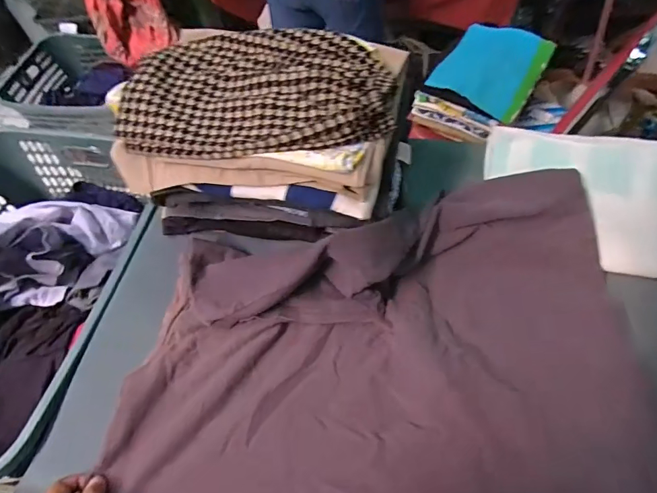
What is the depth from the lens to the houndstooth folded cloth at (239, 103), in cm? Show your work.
Edges: (118, 104), (397, 81)
True size across the line of sight ≈ 32.4 cm
Size in pixels = √((397 − 118)² + (104 − 81)²) = 280 px
Focal length ≈ 400 px
Depth = focal length × true size ÷ size in pixels = 400 × 32.4 ÷ 280 = 46.3 cm
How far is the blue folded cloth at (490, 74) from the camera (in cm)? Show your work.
Edges: (440, 62), (525, 103)
True size across the line of sight ≈ 25.0 cm
Size in pixels = √((525 − 440)² + (103 − 62)²) = 94 px
Depth = focal length × true size ÷ size in pixels = 400 × 25.0 ÷ 94 = 106.4 cm
